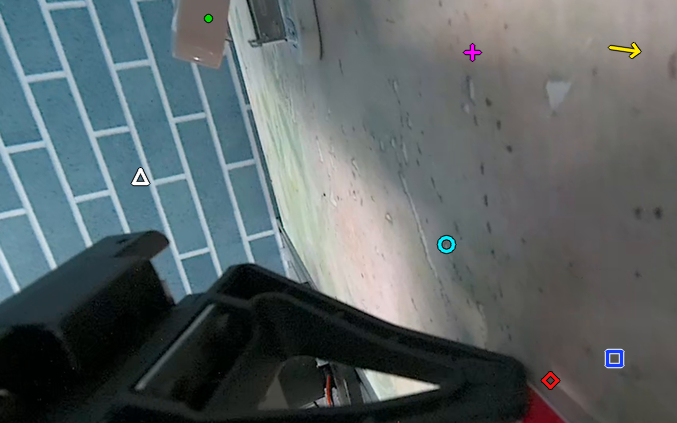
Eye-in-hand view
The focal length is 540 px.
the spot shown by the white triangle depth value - 0.74 m
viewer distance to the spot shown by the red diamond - 0.10 m
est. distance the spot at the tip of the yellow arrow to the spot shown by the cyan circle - 0.09 m
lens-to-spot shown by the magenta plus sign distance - 0.10 m
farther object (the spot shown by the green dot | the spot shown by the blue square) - The spot shown by the green dot
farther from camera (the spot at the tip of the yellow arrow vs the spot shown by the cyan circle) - The spot shown by the cyan circle
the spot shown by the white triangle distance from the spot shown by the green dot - 0.55 m
